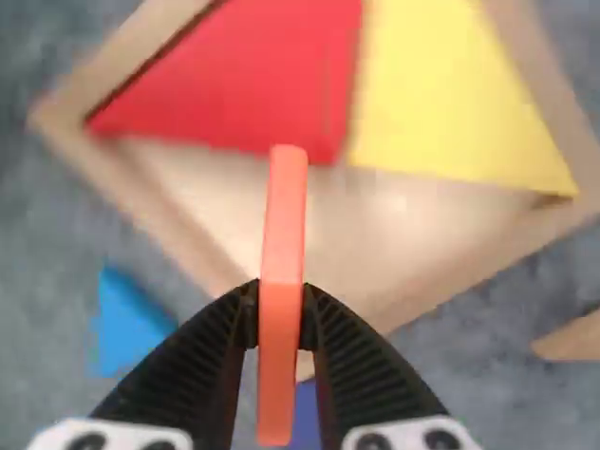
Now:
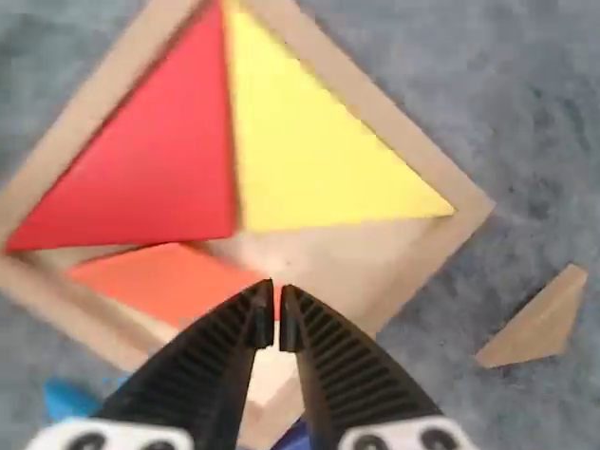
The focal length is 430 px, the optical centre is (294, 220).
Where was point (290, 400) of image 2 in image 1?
hidden
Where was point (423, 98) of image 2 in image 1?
[579, 58]
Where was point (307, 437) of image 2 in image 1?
hidden
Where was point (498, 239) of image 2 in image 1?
out of view
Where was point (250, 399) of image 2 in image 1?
hidden
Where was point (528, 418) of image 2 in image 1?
[560, 412]
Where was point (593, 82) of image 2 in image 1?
out of view
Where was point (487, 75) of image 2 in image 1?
out of view
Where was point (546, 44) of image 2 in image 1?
out of view
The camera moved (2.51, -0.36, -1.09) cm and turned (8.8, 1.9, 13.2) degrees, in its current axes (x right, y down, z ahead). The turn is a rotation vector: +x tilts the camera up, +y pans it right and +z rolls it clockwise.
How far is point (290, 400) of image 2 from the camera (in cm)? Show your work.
Same point in image 1: hidden, so can't triangulate
Estimated depth ≈ 15.8 cm
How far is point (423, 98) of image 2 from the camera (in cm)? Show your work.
Same point in image 1: (579, 58)
Lens distortion: small
Without the rotation = (579, 58) rotated by (-8.8, -1.9, -13.2) degrees = (511, 78)
Disparity in x = 511 − 423 = 88 px
Pixels from centre = 511 − 294 = 217 px
Depth = (focal length × move right − pixels from centre × move ahead) / disparity = (430 × 2.51 − 217 × (-1.09)) / 88 = (1079.3 − (-236.53)) / 88 = 1315.83 / 88 = 15.0 cm
